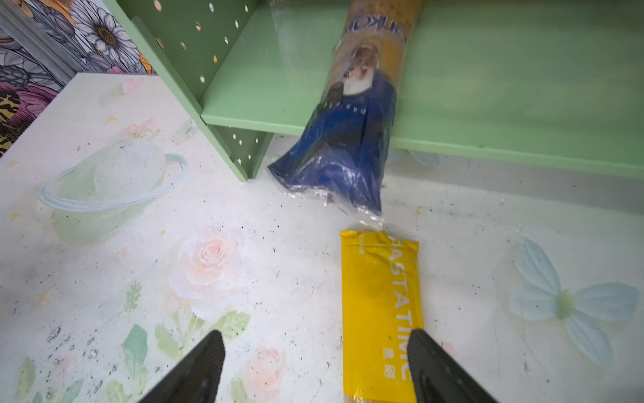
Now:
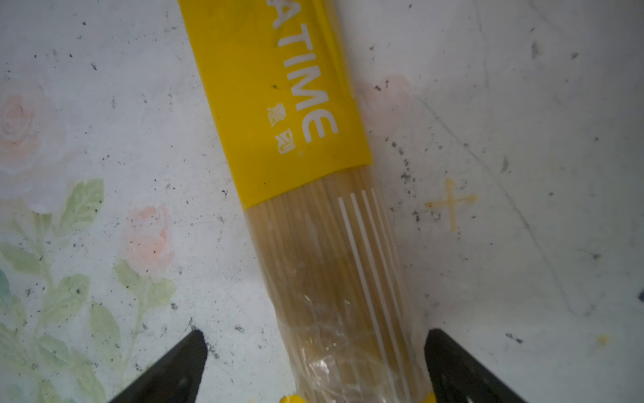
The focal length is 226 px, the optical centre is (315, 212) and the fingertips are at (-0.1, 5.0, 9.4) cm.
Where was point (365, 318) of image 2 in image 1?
out of view
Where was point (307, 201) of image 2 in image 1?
out of view
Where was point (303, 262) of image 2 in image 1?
out of view
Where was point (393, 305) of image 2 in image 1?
out of view
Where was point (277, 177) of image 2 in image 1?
[380, 390]
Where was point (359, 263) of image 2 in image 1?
out of view
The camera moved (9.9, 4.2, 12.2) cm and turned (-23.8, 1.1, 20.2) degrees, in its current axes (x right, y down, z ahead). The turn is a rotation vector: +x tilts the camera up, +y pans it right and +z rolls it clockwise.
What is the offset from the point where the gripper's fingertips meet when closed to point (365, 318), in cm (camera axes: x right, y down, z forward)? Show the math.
In image 1: out of view, so can't triangulate
Depth by eye ≈ 9.8 cm
Right of the camera ≈ 2.2 cm
Down from the camera ≈ 4.3 cm
Offset = (right, down, depth) - fingertips = (2.2, 4.3, 9.8) - (-0.1, 5.0, 9.4) = (2.3, -0.7, 0.4) cm
Is that point where the fingertips would close? maybe
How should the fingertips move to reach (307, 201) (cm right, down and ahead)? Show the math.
In image 1: out of view, so can't triangulate
Depth by eye ≈ 10.2 cm
Right of the camera = (x - centre x) · depth / focal length = (307 - 315) · 10.2 / 226 = -0.4 cm
Down from the camera = (y - centre y) · depth / focal length = (201 - 212) · 10.2 / 226 = -0.5 cm
Offset = (right, down, depth) - fingertips = (-0.4, -0.5, 10.2) - (-0.1, 5.0, 9.4) = (-0.3, -5.5, 0.8) cm
Is that point where the fingertips would close? no
